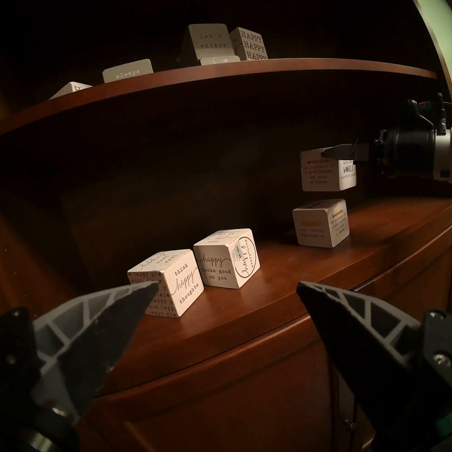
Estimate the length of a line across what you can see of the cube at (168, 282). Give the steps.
True size ≈ 10.4 cm
Opposite edges: (154, 254), (183, 312)
Size in the image = √((183 − 154)² + (312 − 254)²) = 65 px
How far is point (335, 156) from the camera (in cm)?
33.8
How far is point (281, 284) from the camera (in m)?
0.322
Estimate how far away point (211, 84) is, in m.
0.259
